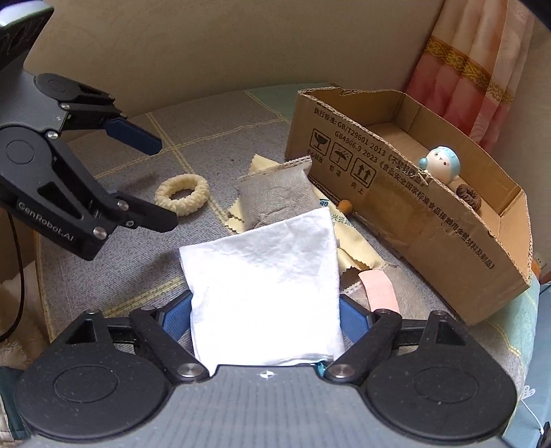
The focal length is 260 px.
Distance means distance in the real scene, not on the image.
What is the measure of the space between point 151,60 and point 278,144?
8.30 inches

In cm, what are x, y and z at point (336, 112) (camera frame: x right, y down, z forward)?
(5.4, -9.8, 18.2)

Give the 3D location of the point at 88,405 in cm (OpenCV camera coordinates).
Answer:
(-4.1, 3.9, 3.8)

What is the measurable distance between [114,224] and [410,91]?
0.850 metres

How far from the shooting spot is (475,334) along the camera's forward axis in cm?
16.1

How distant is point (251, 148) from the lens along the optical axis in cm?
26.4

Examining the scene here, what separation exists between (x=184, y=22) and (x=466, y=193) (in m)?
0.422

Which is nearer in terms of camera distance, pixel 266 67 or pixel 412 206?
pixel 412 206

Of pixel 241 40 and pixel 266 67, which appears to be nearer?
pixel 241 40

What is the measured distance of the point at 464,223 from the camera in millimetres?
138

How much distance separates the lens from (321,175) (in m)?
0.228

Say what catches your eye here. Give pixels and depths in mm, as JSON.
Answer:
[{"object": "white cloth", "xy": [261, 275], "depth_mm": 153}]

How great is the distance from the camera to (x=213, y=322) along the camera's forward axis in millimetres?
138

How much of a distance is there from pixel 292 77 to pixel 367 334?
0.467 meters

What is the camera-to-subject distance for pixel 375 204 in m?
0.196

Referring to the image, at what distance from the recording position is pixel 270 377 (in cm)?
6.0

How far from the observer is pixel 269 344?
0.432 ft
